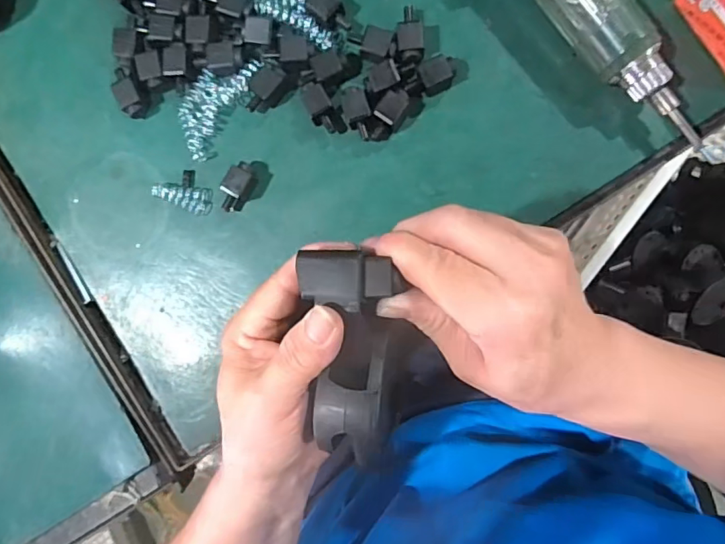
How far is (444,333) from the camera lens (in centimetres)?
23.3

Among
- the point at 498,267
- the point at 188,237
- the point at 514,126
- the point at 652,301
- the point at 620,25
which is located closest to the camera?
the point at 498,267

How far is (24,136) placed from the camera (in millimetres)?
411

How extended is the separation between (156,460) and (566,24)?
0.437 m

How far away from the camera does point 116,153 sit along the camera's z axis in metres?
0.401

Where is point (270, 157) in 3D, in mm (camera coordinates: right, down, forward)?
(-71, -88, 383)

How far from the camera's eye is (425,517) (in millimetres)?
347

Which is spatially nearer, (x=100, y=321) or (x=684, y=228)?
(x=100, y=321)

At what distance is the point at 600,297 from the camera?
0.892 m

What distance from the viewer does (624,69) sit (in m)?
0.316

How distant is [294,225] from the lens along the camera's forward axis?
379 mm

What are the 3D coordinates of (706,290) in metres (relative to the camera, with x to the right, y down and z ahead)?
(0.563, 0.031, 0.806)

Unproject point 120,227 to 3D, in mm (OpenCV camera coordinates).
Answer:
(-195, -35, 401)

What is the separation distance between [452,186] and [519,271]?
0.552 ft

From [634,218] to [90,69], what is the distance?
67.6 cm

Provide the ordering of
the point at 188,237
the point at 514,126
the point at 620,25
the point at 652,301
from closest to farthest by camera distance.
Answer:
the point at 620,25 < the point at 514,126 < the point at 188,237 < the point at 652,301

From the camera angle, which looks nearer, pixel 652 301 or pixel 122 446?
pixel 122 446

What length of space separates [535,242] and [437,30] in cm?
21.8

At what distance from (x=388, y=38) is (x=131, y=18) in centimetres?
20.0

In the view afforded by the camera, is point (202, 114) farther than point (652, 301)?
No

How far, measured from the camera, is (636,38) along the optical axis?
308 mm

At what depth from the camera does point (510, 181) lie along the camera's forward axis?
0.353 metres

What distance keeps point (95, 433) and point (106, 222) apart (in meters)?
0.170
